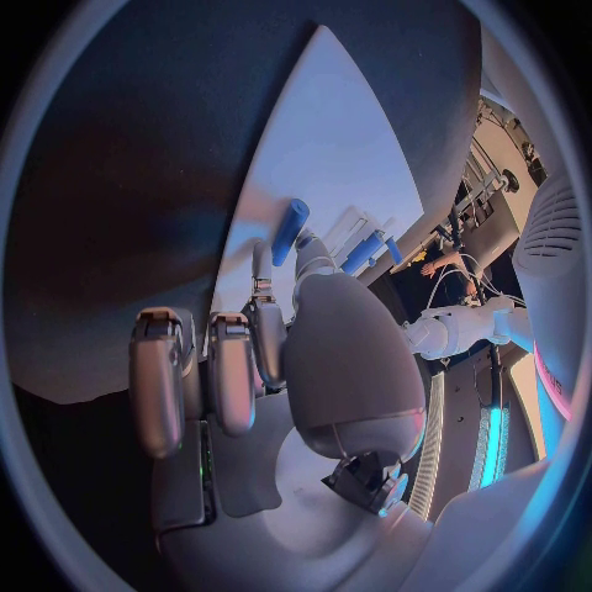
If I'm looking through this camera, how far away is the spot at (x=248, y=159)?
7.4 cm

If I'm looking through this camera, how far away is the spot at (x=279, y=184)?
9.2 cm

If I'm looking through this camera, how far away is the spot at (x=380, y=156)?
10.6 cm

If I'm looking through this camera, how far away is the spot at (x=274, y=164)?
8.0 cm

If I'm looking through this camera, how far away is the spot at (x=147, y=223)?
6.7 cm

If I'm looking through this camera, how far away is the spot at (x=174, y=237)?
8.5 cm

